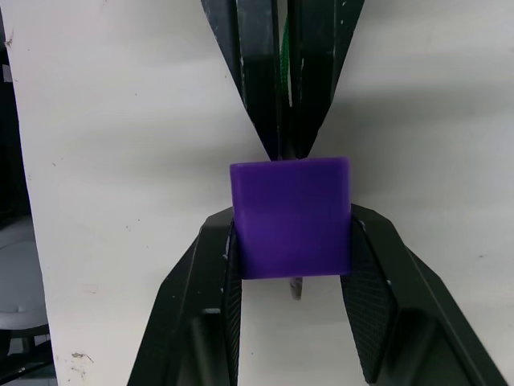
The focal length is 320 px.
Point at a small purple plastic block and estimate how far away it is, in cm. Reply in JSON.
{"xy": [291, 204], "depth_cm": 7.6}
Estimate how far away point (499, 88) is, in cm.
9.6
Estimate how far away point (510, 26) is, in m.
0.10
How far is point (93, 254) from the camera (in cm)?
10.7
